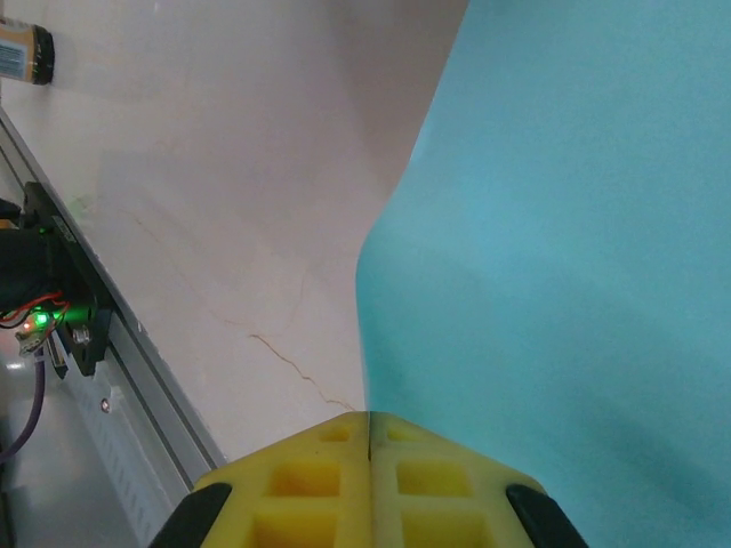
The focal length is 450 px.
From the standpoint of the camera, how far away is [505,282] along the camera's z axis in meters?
0.111

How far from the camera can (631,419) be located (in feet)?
0.306

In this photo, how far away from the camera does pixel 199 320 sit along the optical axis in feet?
0.714

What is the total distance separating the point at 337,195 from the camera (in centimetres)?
14.8

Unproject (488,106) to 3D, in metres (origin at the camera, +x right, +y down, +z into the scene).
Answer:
(0.031, -0.041, 0.111)

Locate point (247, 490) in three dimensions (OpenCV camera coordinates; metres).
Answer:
(-0.016, 0.030, 0.062)

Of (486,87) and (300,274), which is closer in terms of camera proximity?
(486,87)

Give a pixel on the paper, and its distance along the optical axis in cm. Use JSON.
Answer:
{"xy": [570, 228], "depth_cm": 9.9}

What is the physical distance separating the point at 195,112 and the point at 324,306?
0.121 metres

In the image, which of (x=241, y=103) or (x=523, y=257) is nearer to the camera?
(x=523, y=257)

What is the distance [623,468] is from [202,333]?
0.591 ft

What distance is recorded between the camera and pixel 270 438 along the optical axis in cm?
18.3

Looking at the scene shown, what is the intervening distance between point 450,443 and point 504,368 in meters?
0.042

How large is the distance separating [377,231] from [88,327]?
262 millimetres

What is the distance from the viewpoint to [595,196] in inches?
3.75

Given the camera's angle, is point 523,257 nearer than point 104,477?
Yes

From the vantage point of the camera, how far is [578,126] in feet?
0.318

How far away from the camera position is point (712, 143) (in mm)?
82
